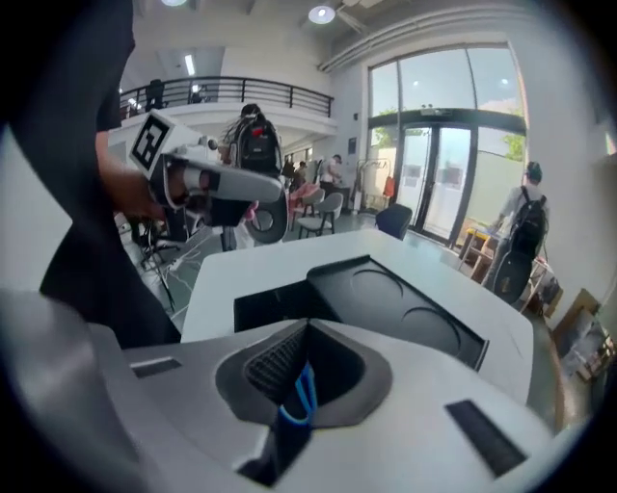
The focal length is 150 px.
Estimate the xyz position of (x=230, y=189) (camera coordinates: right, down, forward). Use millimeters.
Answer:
(-86, -63, 139)

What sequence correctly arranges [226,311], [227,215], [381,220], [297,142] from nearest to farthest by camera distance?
1. [227,215]
2. [226,311]
3. [381,220]
4. [297,142]

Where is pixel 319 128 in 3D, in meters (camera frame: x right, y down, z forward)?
(0.253, -3.363, 3.435)

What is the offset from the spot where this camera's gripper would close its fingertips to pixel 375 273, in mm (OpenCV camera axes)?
(127, -3, 146)

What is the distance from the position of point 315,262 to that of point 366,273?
187 millimetres

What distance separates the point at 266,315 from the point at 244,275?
0.153m

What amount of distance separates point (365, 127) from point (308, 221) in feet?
11.347

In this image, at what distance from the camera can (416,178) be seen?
2604 millimetres

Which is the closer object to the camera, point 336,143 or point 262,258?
point 262,258

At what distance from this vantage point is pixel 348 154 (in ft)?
12.033

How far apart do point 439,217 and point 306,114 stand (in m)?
4.032

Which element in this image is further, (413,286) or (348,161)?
(348,161)

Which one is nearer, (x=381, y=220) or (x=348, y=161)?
(x=381, y=220)

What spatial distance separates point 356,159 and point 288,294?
14.108 feet

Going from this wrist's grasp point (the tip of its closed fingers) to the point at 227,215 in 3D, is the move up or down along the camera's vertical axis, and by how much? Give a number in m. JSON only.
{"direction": "up", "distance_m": 0.099}

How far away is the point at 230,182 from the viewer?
0.445ft

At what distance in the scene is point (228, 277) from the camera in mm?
333

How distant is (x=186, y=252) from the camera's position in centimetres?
186.4

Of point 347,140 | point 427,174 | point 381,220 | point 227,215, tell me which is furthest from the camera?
point 347,140

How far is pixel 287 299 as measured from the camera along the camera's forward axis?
0.782ft

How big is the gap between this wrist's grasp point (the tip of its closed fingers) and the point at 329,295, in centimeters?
11.0

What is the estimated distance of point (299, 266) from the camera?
398mm

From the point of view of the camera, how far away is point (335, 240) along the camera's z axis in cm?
55.6

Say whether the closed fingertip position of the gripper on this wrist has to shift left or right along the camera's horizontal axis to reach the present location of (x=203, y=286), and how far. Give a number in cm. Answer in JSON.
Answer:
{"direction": "left", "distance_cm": 24.9}

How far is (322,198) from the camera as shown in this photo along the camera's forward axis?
2.316 m

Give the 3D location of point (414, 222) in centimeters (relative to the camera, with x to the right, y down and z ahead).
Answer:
(239.6, -56.2, 293.0)

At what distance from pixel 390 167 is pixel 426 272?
3.680 metres
